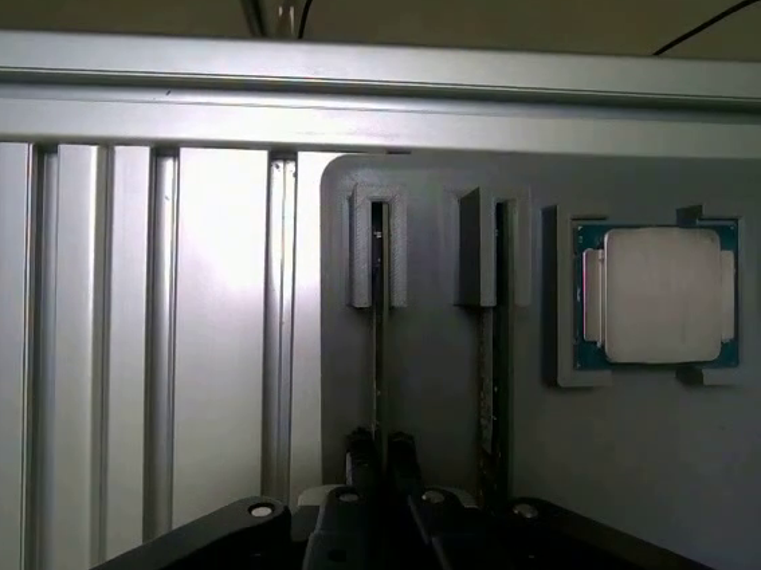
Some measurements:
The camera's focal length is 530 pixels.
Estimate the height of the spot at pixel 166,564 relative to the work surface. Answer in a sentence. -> The spot at pixel 166,564 is 0.096 meters above the work surface.
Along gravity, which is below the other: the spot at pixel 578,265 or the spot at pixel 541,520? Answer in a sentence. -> The one that's lower is the spot at pixel 578,265.
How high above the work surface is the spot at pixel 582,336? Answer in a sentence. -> The spot at pixel 582,336 is 0.020 meters above the work surface.
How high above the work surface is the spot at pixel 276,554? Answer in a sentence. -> The spot at pixel 276,554 is 0.080 meters above the work surface.
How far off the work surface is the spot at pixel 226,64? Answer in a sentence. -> Measured up from the work surface, the spot at pixel 226,64 is at 0.000 meters.
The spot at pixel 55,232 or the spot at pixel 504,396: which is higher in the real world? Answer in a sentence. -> Of the spot at pixel 55,232 and the spot at pixel 504,396, the spot at pixel 504,396 is higher.
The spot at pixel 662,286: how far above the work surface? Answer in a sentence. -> Relative to the work surface, the height of the spot at pixel 662,286 is 0.022 meters.
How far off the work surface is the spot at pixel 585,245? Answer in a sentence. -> Measured up from the work surface, the spot at pixel 585,245 is at 0.019 meters.
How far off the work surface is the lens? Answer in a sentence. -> The camera is 0.178 meters above the work surface.
